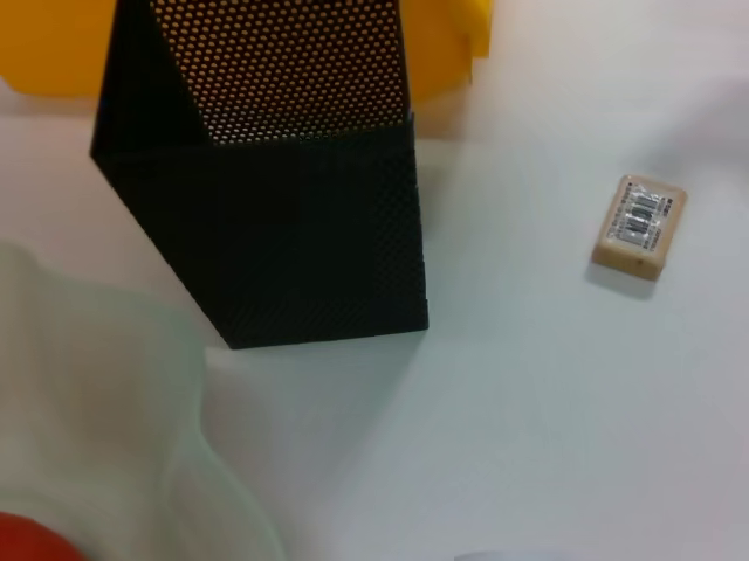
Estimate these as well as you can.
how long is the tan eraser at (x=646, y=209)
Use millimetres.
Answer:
34 millimetres
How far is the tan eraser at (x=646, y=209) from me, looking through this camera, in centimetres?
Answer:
24.7 centimetres
